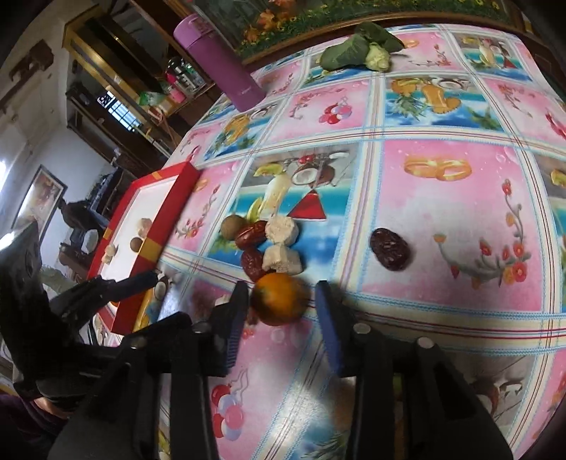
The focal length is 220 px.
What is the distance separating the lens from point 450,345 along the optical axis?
0.071 meters

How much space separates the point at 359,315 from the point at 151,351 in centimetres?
10.0

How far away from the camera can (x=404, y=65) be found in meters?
0.199

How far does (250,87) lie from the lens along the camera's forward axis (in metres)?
0.323

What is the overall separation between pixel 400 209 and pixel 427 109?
0.399 ft

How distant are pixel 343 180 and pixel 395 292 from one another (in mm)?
91

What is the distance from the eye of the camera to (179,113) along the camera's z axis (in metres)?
1.402

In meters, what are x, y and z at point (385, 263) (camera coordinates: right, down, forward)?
(0.055, 0.016, 0.103)

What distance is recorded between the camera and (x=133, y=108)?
62.36 inches

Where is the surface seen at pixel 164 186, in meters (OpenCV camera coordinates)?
(-0.205, -0.083, 0.341)

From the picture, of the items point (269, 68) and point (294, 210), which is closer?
point (294, 210)

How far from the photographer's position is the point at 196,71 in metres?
1.151

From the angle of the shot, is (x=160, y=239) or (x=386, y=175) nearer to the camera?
(x=386, y=175)

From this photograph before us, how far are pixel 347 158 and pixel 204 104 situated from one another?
1.487 meters

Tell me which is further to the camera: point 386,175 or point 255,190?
point 255,190

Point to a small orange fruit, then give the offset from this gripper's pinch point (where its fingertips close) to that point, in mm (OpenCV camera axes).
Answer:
(279, 298), offset (-1, -3, -19)

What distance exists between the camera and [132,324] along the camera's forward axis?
0.685ft

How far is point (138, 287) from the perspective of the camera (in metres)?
0.163
